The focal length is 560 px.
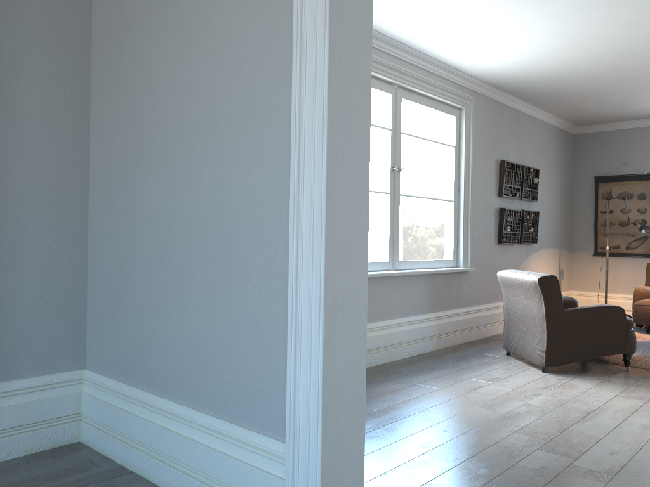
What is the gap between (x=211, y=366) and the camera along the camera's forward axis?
2196 millimetres

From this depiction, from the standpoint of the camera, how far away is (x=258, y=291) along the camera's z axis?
79.2 inches

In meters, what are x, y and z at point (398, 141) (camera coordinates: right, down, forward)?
(0.65, -0.88, 5.02)

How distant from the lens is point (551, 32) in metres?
4.52

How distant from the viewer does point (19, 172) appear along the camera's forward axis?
266cm

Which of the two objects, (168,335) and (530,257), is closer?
(168,335)

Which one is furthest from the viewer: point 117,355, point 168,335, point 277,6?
point 117,355

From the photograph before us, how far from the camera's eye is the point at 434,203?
25.7 meters

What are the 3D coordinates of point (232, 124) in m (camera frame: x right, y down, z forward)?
(-0.35, -0.44, 2.12)

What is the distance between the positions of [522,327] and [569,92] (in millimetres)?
2969

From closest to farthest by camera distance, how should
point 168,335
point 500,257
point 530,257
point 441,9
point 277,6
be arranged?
point 277,6
point 168,335
point 441,9
point 500,257
point 530,257

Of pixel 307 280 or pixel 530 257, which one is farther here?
pixel 530 257

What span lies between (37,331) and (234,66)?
164 cm

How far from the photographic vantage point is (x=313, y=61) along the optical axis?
1.81 m

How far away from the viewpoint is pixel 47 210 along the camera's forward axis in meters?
2.76

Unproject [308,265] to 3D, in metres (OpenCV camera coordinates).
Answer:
(-0.05, 0.08, 1.82)

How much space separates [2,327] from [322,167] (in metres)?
1.82

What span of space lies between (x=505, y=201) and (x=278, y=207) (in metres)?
5.17

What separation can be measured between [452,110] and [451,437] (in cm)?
365

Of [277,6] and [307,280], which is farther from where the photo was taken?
[277,6]

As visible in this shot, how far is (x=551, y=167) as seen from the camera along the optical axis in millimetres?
7621

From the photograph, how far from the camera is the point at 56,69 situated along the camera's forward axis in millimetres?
2779

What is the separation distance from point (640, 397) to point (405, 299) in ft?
6.42
